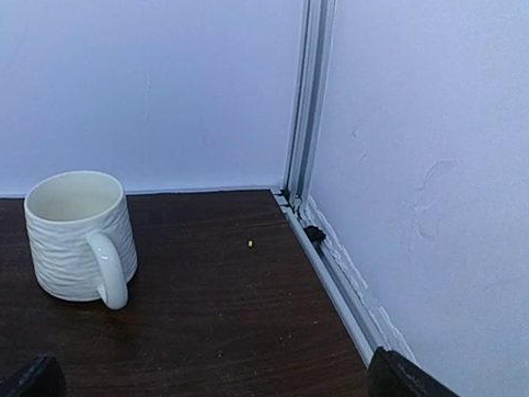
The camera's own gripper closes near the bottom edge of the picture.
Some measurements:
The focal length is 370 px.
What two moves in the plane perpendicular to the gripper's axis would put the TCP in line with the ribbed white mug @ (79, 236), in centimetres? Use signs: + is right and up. (-10.5, -6.4)
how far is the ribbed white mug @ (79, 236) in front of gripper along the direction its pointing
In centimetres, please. 17.5
